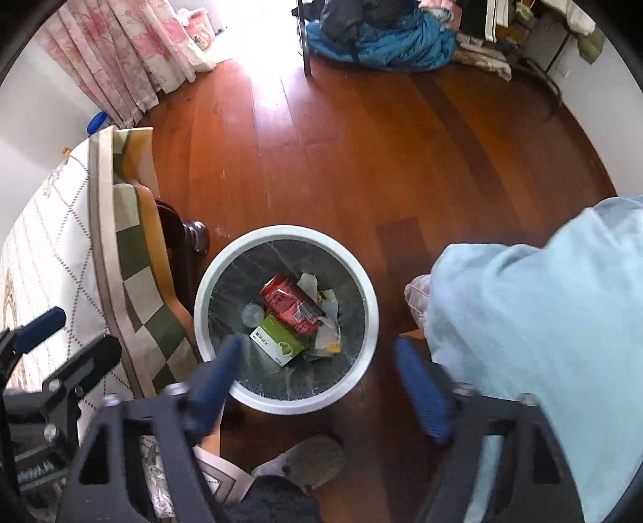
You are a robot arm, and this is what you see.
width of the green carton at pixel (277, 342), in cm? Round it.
It measures about 8 centimetres.
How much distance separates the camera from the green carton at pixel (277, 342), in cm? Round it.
42 centimetres from the camera.
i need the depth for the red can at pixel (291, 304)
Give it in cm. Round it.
Close to 39 centimetres.
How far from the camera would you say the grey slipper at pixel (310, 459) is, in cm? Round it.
Looks like 43 centimetres.
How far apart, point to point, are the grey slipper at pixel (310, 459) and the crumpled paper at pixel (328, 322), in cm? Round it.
roughly 34 centimetres
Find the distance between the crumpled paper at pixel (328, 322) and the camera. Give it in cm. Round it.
40 centimetres from the camera.
